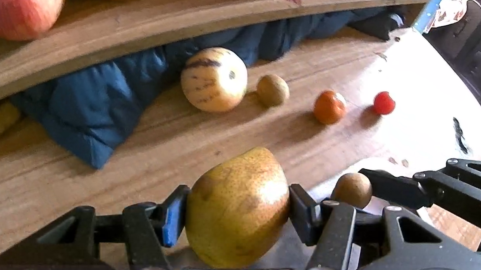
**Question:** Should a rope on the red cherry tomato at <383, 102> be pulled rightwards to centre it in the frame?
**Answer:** no

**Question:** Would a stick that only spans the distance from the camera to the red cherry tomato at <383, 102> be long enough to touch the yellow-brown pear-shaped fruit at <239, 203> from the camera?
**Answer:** yes

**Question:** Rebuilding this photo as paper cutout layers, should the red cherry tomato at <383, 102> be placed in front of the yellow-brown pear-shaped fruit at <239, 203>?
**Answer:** no

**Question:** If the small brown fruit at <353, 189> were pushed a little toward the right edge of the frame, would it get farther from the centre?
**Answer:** yes

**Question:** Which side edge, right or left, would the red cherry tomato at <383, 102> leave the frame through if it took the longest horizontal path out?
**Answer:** left

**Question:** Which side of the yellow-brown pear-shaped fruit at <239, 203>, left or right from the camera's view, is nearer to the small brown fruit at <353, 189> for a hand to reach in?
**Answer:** right

